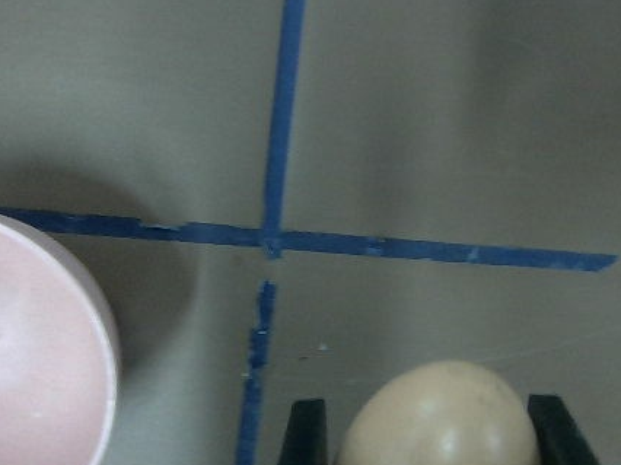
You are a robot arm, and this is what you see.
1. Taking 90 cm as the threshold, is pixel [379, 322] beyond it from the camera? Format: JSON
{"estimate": false}
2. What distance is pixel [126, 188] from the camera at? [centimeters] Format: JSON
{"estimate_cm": 33.8}
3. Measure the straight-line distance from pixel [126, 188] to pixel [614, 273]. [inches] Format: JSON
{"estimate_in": 10.2}
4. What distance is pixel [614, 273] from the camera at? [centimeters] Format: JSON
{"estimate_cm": 35.5}
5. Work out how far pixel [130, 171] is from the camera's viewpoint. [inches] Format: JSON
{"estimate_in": 13.2}
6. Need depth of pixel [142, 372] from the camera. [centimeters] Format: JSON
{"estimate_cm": 35.5}
